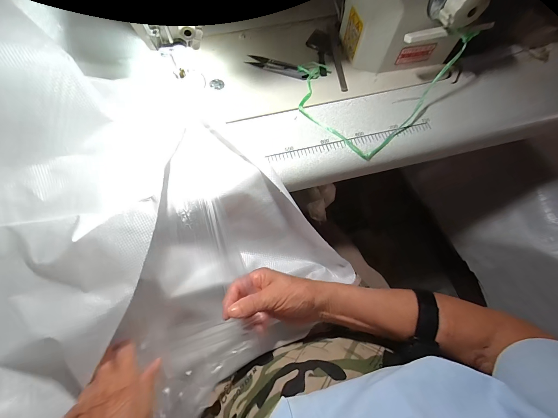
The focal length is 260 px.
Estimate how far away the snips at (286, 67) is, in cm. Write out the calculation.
Opposite edges: (244, 62), (326, 73)
Real size ≈ 12.6 cm
Apparent size = √((326 - 244)² + (73 - 62)²) = 83 px
Distance from the camera = focal length · real size / apparent size = 260 · 12.6 / 83 = 39.5 cm
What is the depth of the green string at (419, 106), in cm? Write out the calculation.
Opposite edges: (299, 70), (479, 31)
Real size ≈ 24.8 cm
Apparent size = √((479 - 299)² + (70 - 31)²) = 184 px
Distance from the camera = focal length · real size / apparent size = 260 · 24.8 / 184 = 35.0 cm
